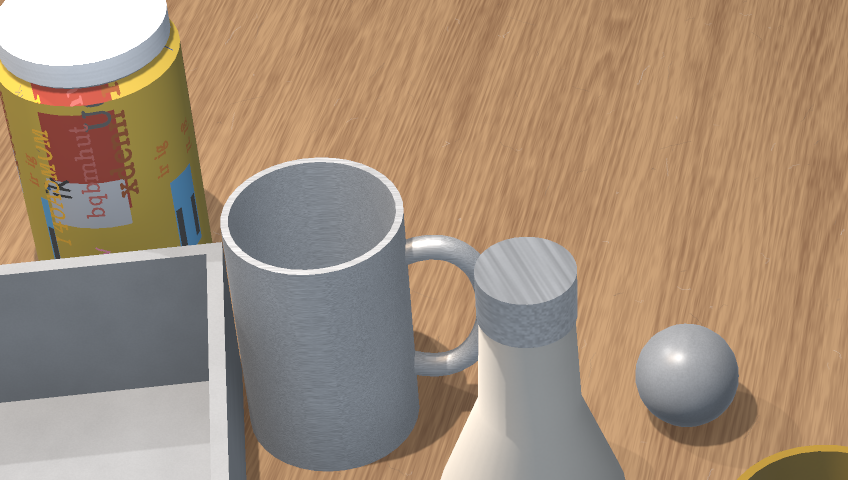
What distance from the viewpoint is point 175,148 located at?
88.4 centimetres

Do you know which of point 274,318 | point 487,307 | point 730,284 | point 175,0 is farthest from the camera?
point 175,0

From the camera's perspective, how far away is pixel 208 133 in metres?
1.047

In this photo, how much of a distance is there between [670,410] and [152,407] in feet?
0.729

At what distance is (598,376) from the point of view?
0.899m

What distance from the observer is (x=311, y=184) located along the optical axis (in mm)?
855

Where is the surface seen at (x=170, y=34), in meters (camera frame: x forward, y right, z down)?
(0.874, -0.106, -0.086)

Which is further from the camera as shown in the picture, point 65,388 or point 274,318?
point 65,388

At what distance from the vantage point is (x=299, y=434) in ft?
2.800

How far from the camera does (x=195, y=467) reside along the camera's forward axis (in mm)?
867

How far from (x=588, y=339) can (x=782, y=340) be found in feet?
0.277

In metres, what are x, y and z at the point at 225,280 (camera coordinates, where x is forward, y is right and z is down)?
(0.861, -0.082, 0.017)

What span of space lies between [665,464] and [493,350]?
265mm

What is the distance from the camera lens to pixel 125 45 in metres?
0.841

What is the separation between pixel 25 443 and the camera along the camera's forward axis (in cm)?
88.3

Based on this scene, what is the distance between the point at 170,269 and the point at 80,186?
2.08 inches

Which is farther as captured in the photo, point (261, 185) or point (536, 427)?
point (261, 185)
